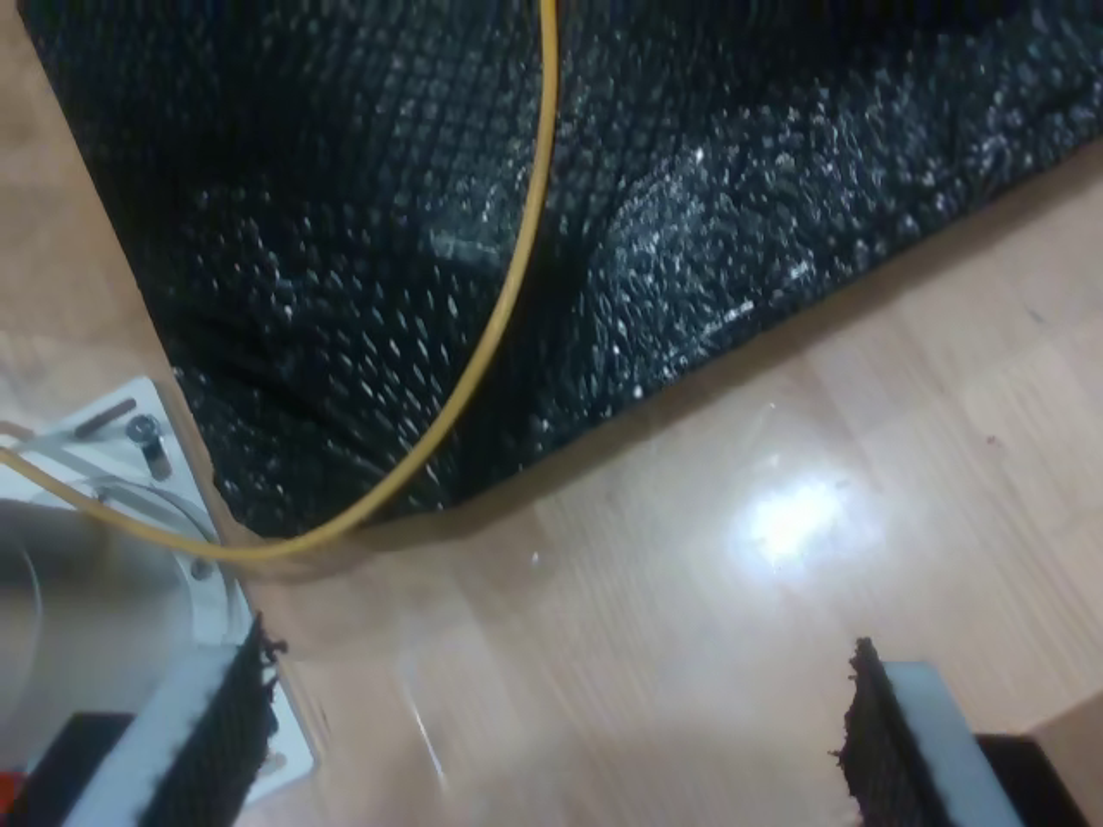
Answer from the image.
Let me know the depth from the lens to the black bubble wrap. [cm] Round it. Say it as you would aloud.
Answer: Forty-one centimetres
